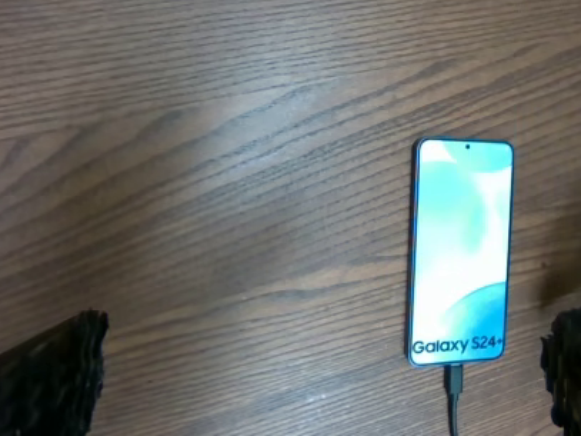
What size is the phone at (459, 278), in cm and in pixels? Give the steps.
Real size ≈ 15.7 cm
Opposite edges: (456, 363), (464, 141)
Size in pixels = √((464 - 456)² + (363 - 141)²) = 222 px
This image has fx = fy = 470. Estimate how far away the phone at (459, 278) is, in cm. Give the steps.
Depth = focal length × real size / size in pixels = 470 × 15.7 / 222 = 33.2 cm
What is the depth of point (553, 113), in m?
0.348
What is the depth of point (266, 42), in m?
0.292
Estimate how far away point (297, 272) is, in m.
0.303
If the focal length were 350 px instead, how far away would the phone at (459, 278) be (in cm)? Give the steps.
Depth = focal length × real size / size in pixels = 350 × 15.7 / 222 = 24.8 cm
